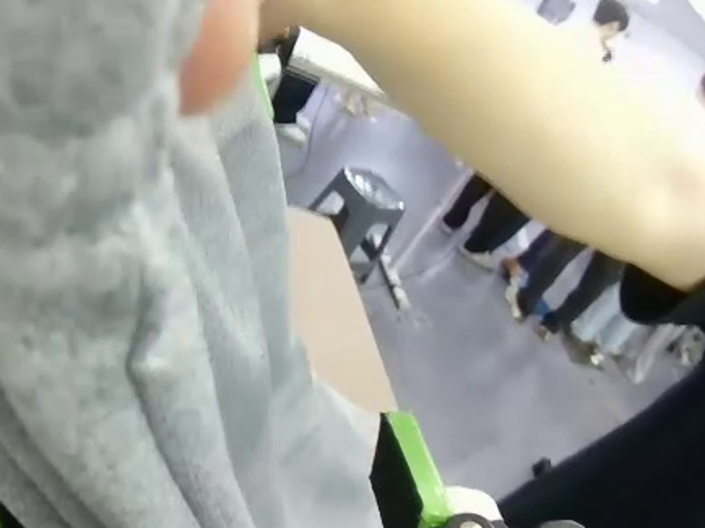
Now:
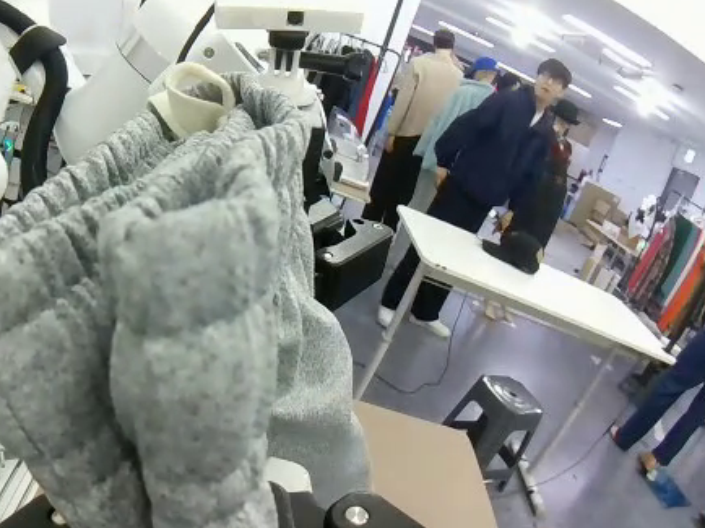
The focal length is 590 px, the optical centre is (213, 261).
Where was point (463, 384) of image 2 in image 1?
[325, 174]
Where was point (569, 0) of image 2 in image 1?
out of view
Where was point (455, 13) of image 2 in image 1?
out of view
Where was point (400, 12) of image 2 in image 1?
out of view
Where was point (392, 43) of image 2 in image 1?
out of view
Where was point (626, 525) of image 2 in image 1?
[489, 325]
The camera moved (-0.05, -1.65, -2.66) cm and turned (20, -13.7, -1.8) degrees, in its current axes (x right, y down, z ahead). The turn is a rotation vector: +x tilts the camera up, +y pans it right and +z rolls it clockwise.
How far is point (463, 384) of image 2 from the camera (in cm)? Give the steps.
Same point in image 1: (325, 174)
Lens distortion: too large to triangulate
Estimated depth ~ 297.4 cm
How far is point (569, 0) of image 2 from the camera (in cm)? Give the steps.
Same point in image 1: out of view, so can't triangulate
Estimated depth ~ 381.2 cm
